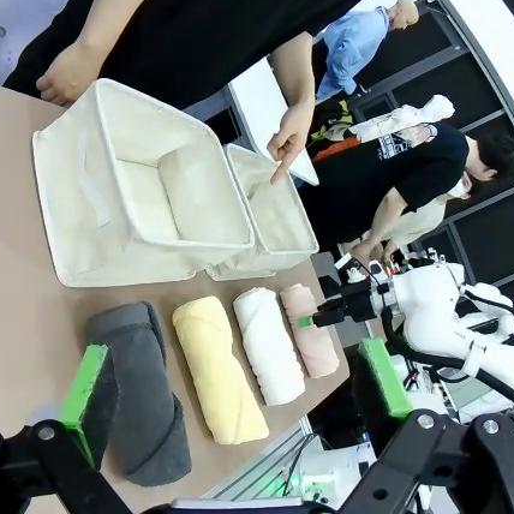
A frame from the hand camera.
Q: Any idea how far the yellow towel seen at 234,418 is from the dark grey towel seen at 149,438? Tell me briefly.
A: Around 17.5 centimetres.
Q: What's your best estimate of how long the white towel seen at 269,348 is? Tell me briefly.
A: It's 21.1 centimetres long.
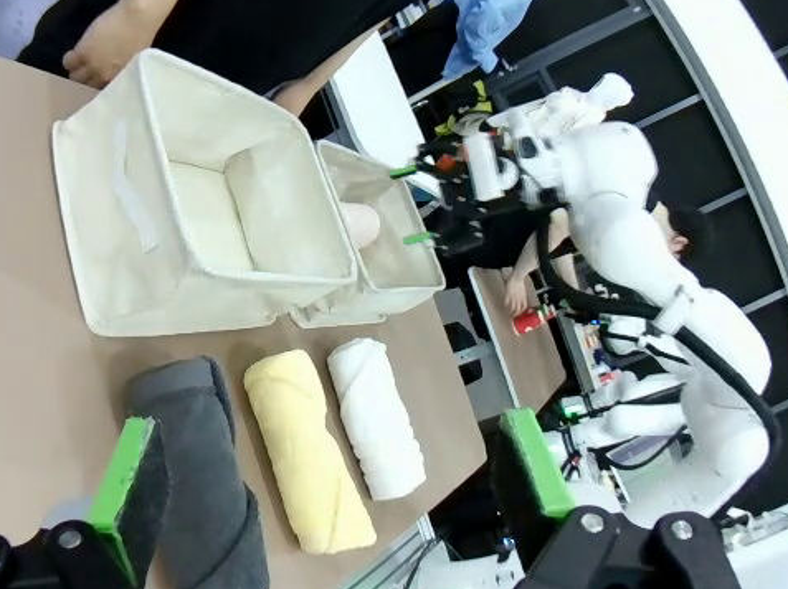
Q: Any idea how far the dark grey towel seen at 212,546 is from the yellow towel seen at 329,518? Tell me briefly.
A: Around 17.5 centimetres.
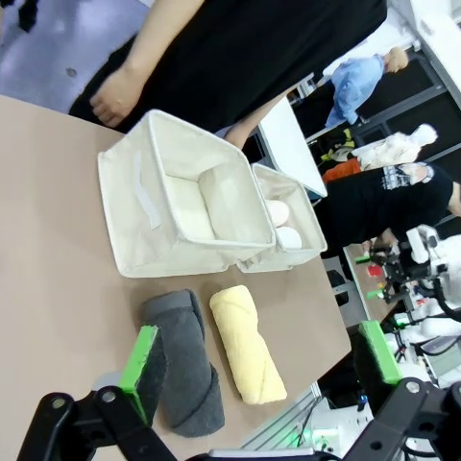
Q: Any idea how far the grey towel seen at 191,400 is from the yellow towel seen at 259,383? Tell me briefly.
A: Around 17.5 centimetres.
